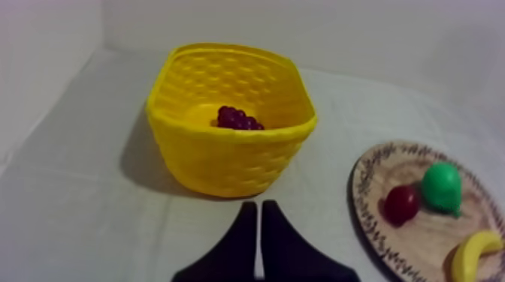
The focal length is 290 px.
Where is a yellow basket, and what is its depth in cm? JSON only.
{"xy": [226, 160], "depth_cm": 29.7}
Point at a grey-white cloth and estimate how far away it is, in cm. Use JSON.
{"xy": [90, 210], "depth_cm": 30.4}
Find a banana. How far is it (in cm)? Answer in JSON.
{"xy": [473, 253], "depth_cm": 28.1}
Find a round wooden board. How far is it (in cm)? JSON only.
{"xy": [428, 239], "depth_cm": 33.8}
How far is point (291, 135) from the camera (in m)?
0.293
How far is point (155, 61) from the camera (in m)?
0.614
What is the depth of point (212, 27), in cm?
63.0
